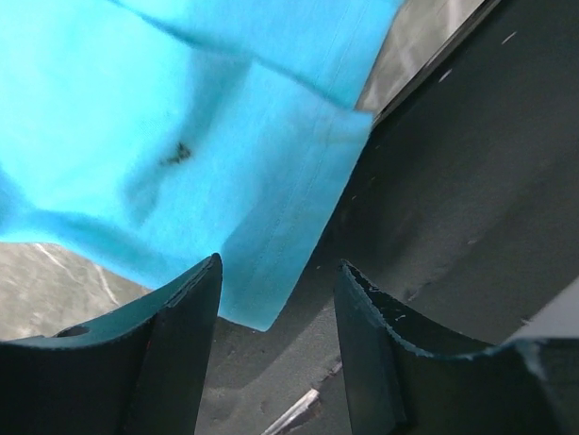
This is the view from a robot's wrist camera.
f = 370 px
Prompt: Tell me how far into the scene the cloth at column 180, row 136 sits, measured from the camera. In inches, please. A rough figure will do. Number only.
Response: 6

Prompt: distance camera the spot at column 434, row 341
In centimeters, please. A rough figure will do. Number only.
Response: 7

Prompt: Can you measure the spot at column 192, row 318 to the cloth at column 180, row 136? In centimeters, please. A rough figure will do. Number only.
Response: 7

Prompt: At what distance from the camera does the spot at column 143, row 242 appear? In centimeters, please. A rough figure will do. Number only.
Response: 16

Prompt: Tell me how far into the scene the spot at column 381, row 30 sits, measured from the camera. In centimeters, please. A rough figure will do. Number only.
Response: 14

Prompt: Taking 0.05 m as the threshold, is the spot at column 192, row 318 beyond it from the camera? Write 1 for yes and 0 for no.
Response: 1

